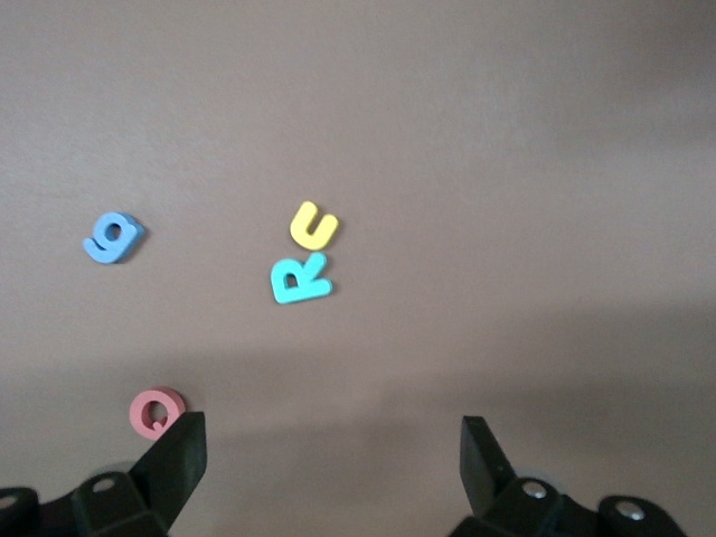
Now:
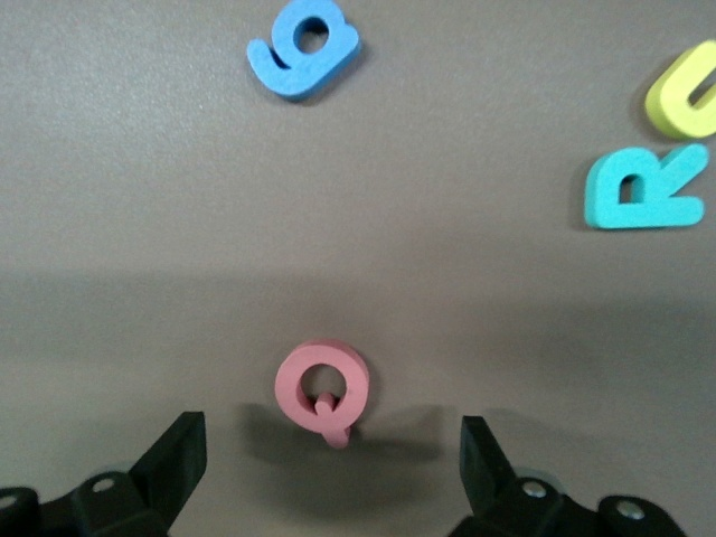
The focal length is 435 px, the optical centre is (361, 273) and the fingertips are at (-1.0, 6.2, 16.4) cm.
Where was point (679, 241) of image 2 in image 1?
[323, 303]
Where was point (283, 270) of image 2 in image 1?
[124, 351]
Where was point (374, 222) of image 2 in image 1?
[167, 317]
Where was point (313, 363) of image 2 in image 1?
[147, 401]
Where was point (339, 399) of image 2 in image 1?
[171, 419]
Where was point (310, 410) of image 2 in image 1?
[150, 428]
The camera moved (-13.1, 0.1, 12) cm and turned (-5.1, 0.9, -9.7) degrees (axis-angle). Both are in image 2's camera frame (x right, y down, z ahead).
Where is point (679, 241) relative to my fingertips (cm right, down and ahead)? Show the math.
Same point in image 1: (323, 303)
Lens distortion: small
With the camera's turn undone = (323, 303) rotated by (5.1, -0.9, 9.7) degrees = (315, 257)
Shift in x = 315 - 679 = -364 px
Pixels from centre = 315 - 361 = -46 px
Depth = (focal length * move right - pixels from centre * move ahead) / shift = (435 * (-13.1) - (-46) * 12) / (-364) = (-5698.5 - (-552)) / (-364) = -5146.5 / (-364) = 14.1 cm
Right of the camera = (x - centre x) * depth / focal length = (679 - 361) * 14.1 / 435 = 10.3 cm
Down from the camera = (y - centre y) * depth / focal length = (241 - 273) * 14.1 / 435 = -1.0 cm
From the fingertips = (right, down, depth) - fingertips = (10.3, -1.0, 14.1) - (-1.0, 6.2, 16.4) = (11.3, -7.2, -2.3) cm
If I closed now, would that point be between the fingertips? no
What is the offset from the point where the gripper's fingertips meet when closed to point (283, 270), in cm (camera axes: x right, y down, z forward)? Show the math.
Same point in image 1: (124, 351)
Lens distortion: small
With the camera's turn undone = (124, 351) rotated by (5.1, -0.9, 9.7) degrees = (110, 271)
Shift in x = 110 - 283 = -173 px
Pixels from centre = 110 - 361 = -251 px
Depth = (focal length * move right - pixels from centre * move ahead) / shift = (435 * (-13.1) - (-251) * 12) / (-173) = (-5698.5 - (-3012)) / (-173) = -2686.5 / (-173) = 15.5 cm
Right of the camera = (x - centre x) * depth / focal length = (283 - 361) * 15.5 / 435 = -2.8 cm
Down from the camera = (y - centre y) * depth / focal length = (270 - 273) * 15.5 / 435 = -0.1 cm
From the fingertips = (right, down, depth) - fingertips = (-2.8, -0.1, 15.5) - (-1.0, 6.2, 16.4) = (-1.8, -6.3, -0.9) cm
If I closed now, would that point be between the fingertips? no
